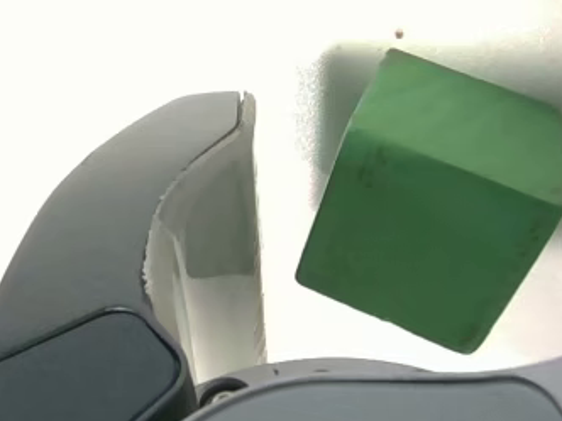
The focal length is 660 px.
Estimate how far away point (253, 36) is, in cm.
15.6
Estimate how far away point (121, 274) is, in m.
0.077
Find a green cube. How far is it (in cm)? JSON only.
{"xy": [444, 203], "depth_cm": 11.4}
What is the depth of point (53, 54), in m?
0.179
